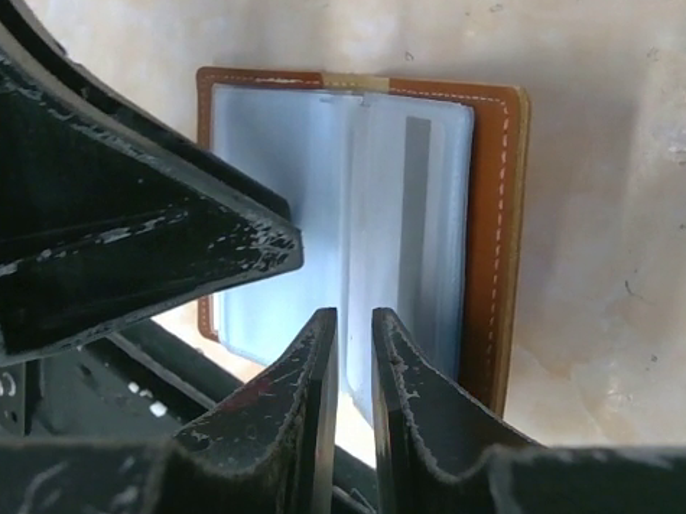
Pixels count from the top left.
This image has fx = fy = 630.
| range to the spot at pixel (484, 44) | 16.1 centimeters |
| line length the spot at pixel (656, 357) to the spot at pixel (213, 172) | 12.8 centimeters |
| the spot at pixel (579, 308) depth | 15.9 centimeters |
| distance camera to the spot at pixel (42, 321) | 15.5 centimeters |
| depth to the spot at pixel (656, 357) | 15.0 centimeters |
